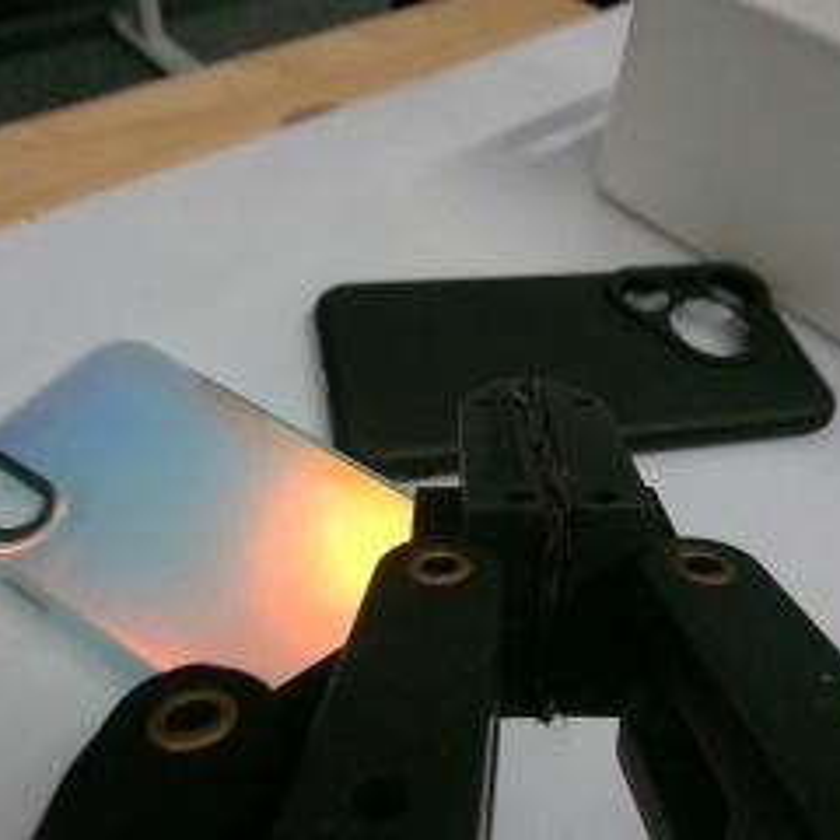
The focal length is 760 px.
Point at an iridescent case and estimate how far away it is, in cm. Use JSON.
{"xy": [169, 516], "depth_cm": 18.9}
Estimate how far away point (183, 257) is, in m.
0.266
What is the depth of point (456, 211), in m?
0.304
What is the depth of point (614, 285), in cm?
26.6
